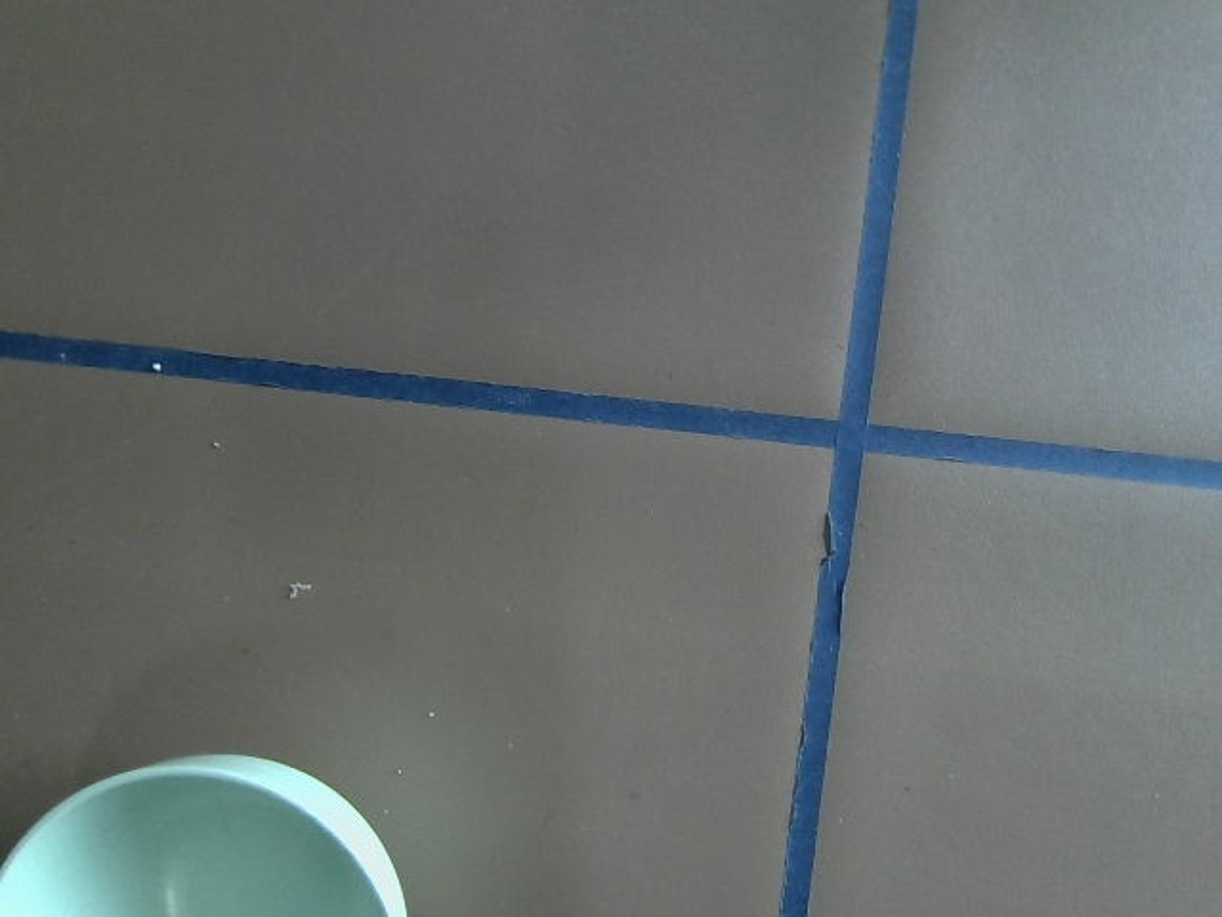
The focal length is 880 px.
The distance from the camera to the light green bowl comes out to 31.3 centimetres.
